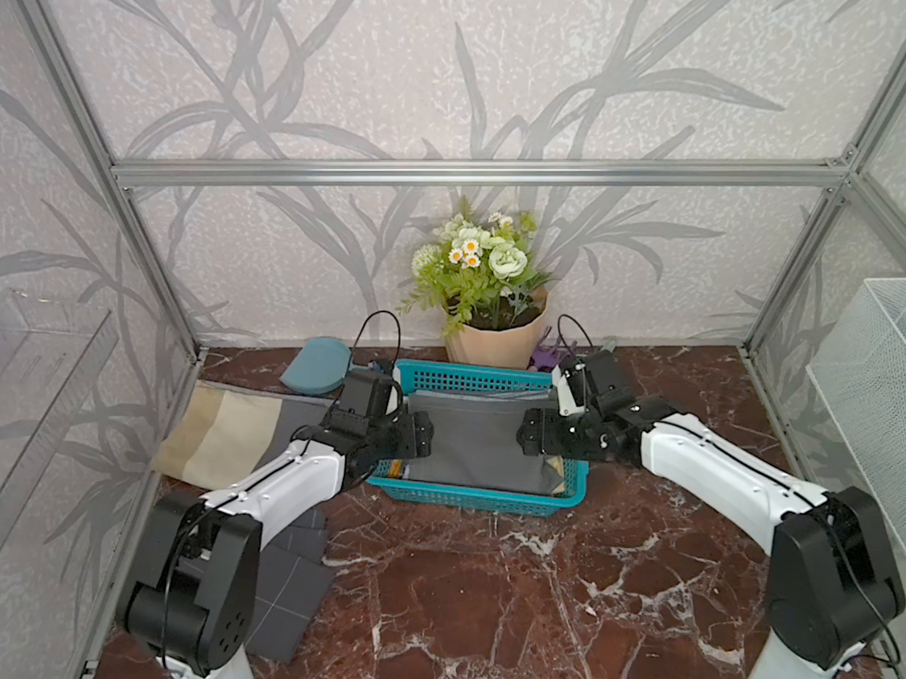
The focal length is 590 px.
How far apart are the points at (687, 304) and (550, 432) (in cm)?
57.3
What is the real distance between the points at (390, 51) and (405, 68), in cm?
3.1
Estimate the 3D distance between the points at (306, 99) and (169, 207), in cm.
32.3
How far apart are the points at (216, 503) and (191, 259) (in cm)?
74.7
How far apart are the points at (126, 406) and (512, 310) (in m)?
0.709
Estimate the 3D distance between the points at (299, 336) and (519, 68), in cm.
68.1
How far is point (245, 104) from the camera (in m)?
0.898
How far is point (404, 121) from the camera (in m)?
0.925
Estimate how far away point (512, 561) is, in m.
0.933
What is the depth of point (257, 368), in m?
1.201
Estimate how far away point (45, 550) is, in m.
0.845
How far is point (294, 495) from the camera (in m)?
0.585
